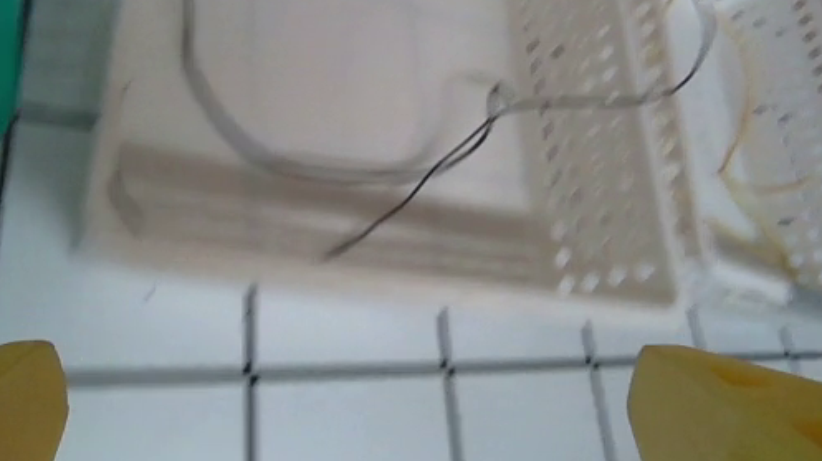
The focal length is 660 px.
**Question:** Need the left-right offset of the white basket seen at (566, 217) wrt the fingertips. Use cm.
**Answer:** right 12.0 centimeters

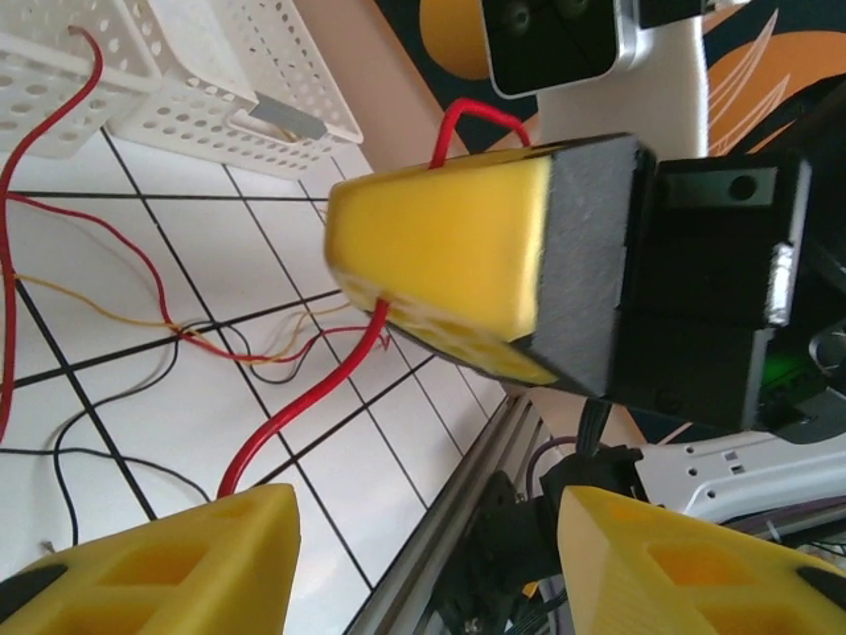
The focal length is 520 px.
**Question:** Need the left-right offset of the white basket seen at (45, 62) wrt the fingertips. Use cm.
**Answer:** left 16.5 centimeters

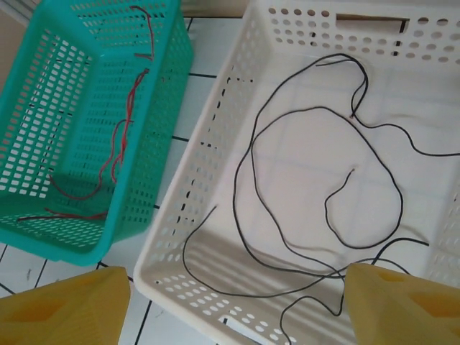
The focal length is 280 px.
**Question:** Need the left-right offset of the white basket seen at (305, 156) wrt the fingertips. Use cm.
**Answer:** right 8.5 centimeters

